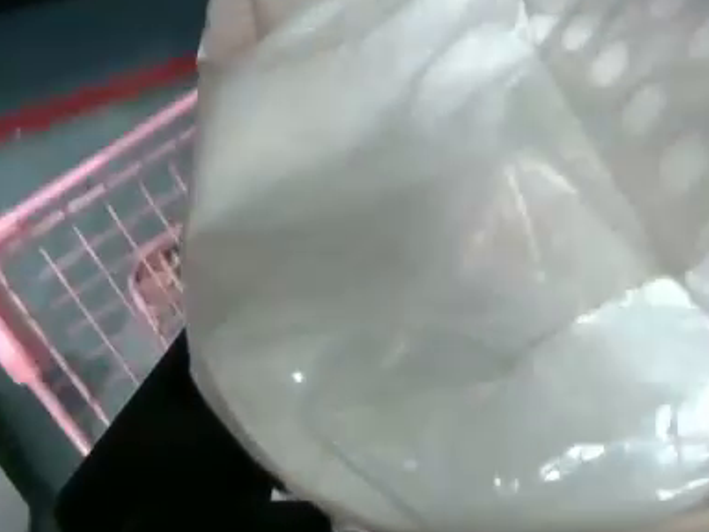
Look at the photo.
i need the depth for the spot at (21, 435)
102.9 cm
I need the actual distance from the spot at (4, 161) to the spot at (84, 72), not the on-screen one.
20.5 cm
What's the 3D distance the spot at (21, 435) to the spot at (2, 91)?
52.5 cm
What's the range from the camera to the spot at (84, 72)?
90.7 cm
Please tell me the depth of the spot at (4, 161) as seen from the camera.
99.1 cm
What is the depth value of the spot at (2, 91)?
89.1 cm
